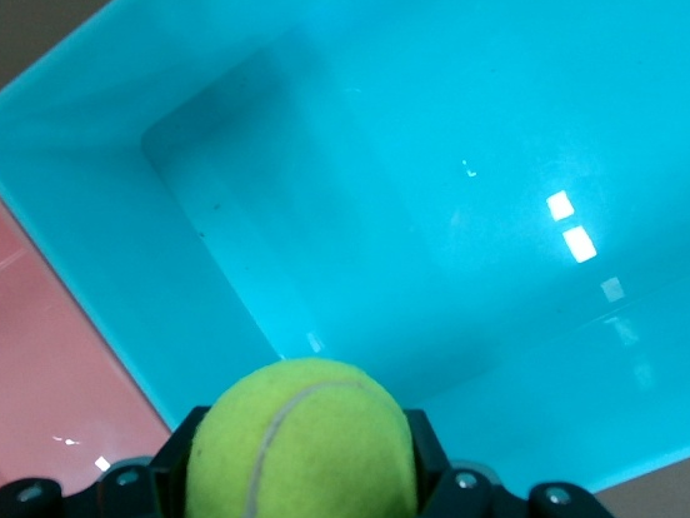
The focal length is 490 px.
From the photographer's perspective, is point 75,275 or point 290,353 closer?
point 75,275

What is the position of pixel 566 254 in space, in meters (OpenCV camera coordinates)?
(0.119, -0.002, 0.258)

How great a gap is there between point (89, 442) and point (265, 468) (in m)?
0.273

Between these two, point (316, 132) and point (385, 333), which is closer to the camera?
point (316, 132)

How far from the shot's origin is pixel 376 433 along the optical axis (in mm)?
122

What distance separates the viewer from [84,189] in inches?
8.44

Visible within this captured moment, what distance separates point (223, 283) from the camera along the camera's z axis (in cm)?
28.0

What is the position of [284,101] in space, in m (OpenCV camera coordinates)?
(-0.032, -0.083, 0.256)

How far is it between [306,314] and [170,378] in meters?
0.098

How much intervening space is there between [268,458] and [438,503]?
0.039 metres

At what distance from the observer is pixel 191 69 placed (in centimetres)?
22.9

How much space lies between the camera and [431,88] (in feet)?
0.804

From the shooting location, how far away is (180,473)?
0.415ft

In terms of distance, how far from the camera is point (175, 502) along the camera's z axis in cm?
12.3

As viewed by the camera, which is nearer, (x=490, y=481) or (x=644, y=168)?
(x=490, y=481)

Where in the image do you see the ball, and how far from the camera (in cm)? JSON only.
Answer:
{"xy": [301, 453], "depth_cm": 11.4}

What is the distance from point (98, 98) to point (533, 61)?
20.3 centimetres

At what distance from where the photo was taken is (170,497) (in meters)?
0.121
